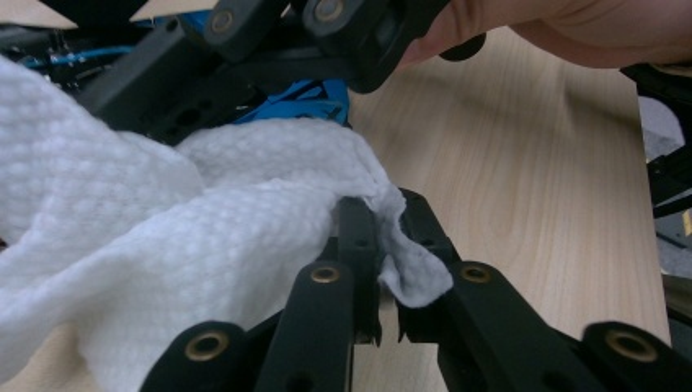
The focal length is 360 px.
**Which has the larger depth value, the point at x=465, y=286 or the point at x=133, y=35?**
point at x=133, y=35

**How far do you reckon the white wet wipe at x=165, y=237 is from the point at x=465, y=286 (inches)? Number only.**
2.3

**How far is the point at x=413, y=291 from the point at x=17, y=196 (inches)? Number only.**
3.0

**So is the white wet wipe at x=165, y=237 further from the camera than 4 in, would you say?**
no

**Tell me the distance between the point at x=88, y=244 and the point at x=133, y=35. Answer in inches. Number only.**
2.9

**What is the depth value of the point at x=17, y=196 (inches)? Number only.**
2.4

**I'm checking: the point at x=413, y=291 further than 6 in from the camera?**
no

